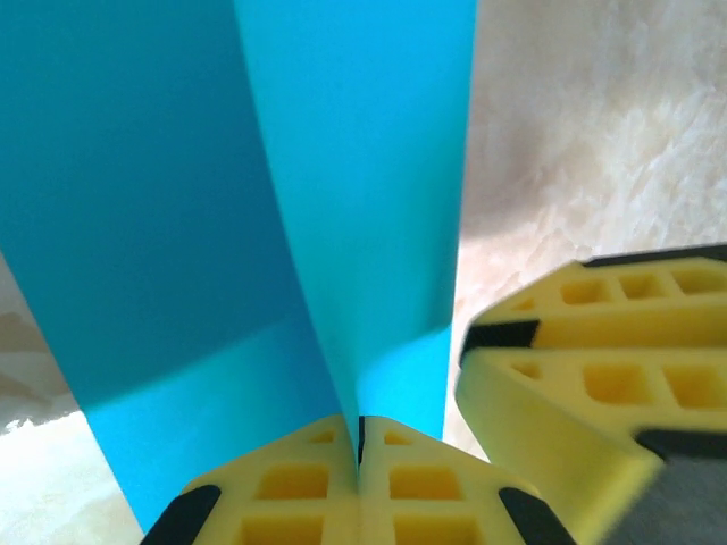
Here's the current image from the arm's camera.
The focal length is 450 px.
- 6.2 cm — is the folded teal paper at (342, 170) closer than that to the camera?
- No.
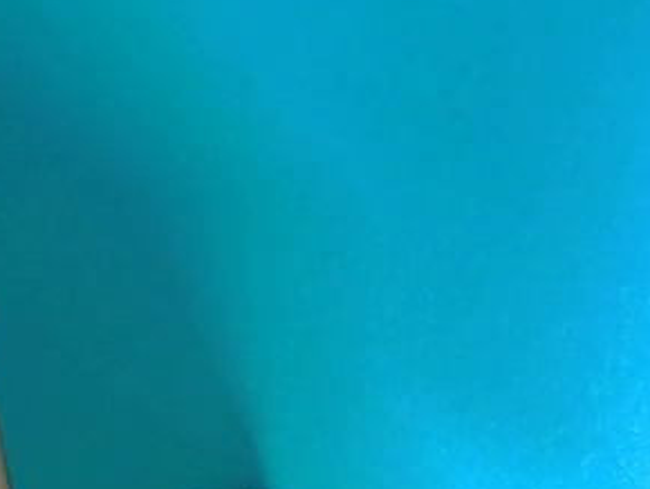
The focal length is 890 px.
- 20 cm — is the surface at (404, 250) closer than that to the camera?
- Yes.
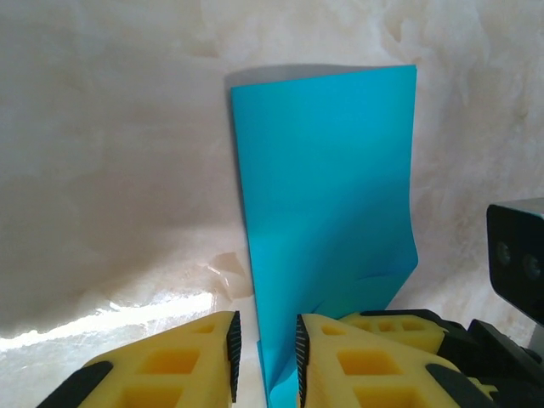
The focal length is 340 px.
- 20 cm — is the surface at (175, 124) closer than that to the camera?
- Yes.
